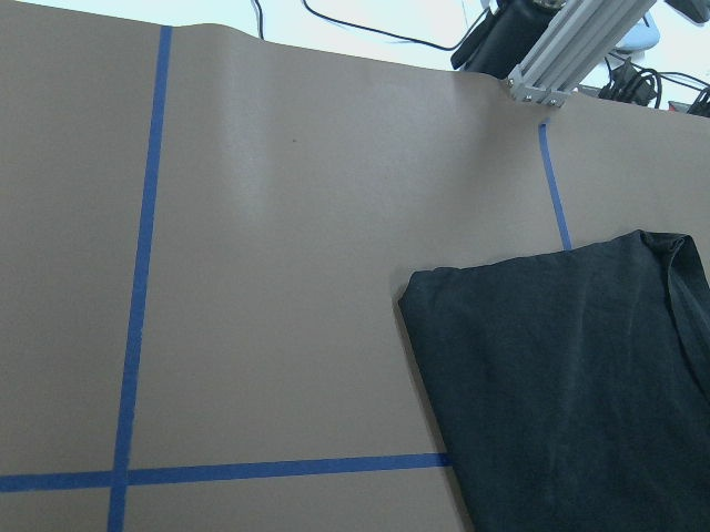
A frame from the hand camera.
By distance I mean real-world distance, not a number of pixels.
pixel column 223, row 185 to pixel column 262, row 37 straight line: 306 millimeters.
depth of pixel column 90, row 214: 399 millimeters.
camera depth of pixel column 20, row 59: 433 millimeters.
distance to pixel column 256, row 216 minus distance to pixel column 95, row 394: 86 millimeters.
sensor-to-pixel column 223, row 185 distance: 440 millimeters.
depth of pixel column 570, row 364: 456 millimeters.
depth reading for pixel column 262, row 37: 651 millimeters.
